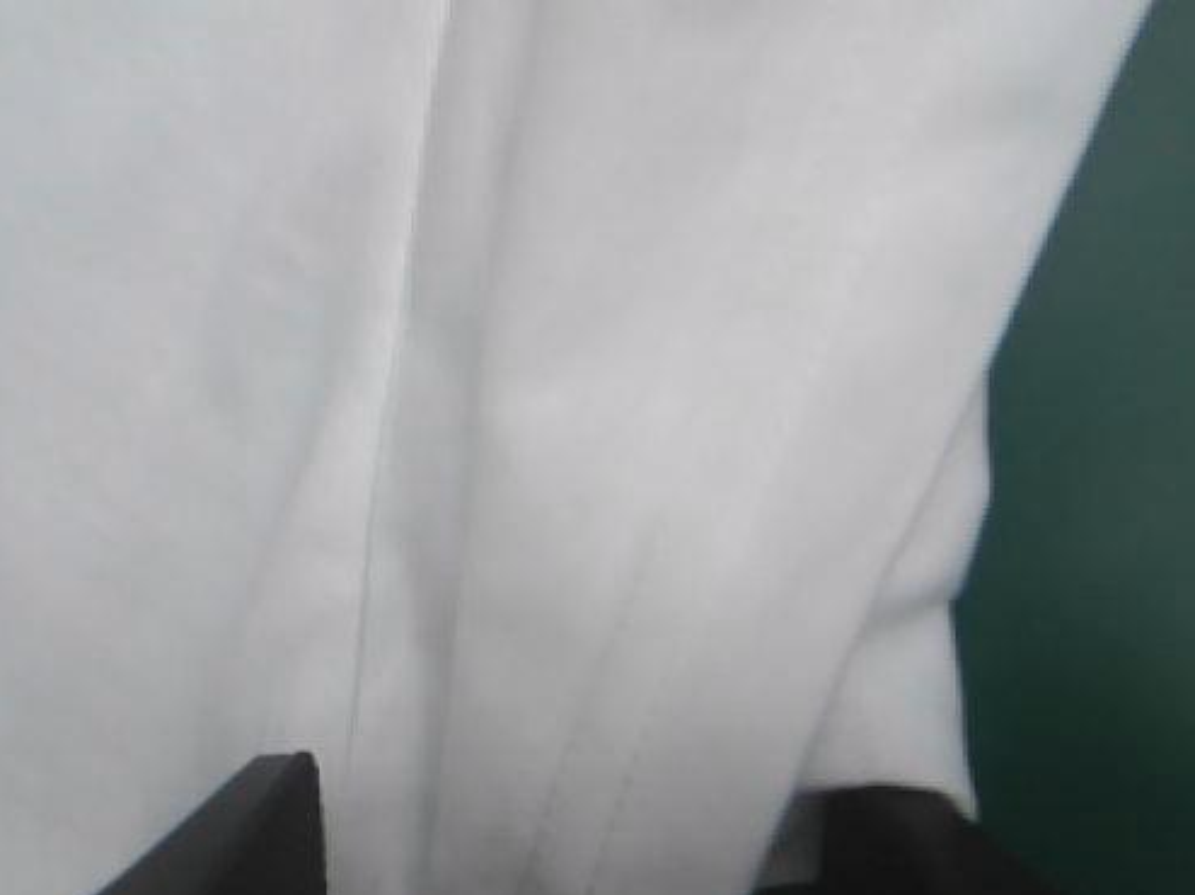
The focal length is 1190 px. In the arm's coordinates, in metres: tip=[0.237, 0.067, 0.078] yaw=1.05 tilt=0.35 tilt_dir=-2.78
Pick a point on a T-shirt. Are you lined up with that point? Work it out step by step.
T-shirt: pixel (581, 608)
Where the gripper would land: (567, 838)
Offset right in the picture ≈ 0.003 m
Offset up in the picture ≈ 0.026 m
Picture right, in the arm's axes = (cos(yaw), sin(yaw)) = (cos(1.05), sin(1.05)) = (0.498, 0.867)
Picture up, in the arm's axes = (-sin(yaw), cos(yaw)) = (-0.867, 0.498)
Move = offset right · picture right + offset up · picture up = 0.003 · (0.498, 0.867) + 0.026 · (-0.867, 0.498) = (-0.021, 0.016) m
Goal = tip + move = (0.237, 0.067) + (-0.021, 0.016) = (0.216, 0.083) m
Distance to move = √((-0.021)² + 0.016²) = 0.026 m
Lined up (within 0.02 m)? 0.026 ≥ 0.02, so no
